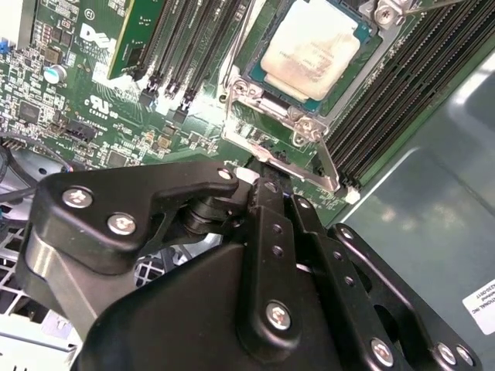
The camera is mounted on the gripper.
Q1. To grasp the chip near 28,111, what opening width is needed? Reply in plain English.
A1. About 1.1 cm, judging by the image.

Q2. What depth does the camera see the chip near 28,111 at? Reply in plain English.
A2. I'd estimate 18.8 cm.

